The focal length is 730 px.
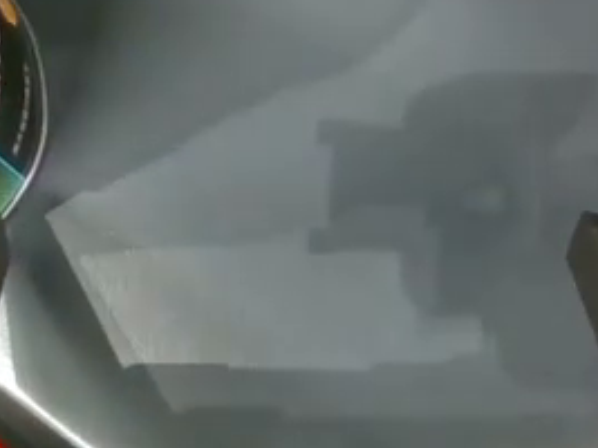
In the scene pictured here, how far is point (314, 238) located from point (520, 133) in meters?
0.05

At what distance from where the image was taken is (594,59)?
0.512 ft

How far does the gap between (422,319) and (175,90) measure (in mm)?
64

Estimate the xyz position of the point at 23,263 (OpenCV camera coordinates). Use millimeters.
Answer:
(-51, 7, 133)

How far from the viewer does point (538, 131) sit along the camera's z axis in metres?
0.15

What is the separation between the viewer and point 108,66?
5.57 inches

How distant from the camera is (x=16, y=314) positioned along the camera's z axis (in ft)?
0.43

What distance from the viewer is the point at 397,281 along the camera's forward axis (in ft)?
0.47

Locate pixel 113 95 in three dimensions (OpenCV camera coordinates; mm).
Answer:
(-36, -25, 141)

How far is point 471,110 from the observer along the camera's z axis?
0.15m

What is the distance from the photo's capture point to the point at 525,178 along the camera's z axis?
15.0cm

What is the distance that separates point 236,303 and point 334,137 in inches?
1.48

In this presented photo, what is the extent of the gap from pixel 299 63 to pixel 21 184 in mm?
58

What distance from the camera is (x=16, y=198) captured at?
132 mm

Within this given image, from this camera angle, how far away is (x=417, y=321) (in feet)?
0.47

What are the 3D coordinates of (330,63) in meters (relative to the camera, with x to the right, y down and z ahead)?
(0.006, -0.031, 0.148)

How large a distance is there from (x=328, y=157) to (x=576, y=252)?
0.05 m

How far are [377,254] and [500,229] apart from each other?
0.98 inches
